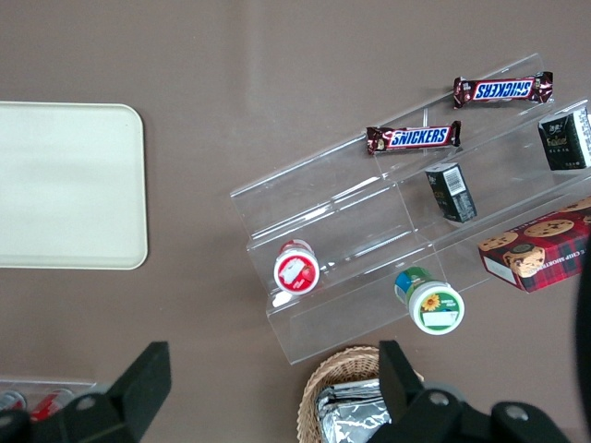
| depth to the spot at pixel x=255, y=270 | 603 mm |
| depth to the spot at pixel x=423, y=50 | 556 mm |
| the spot at pixel x=531, y=162 camera distance | 575 mm |
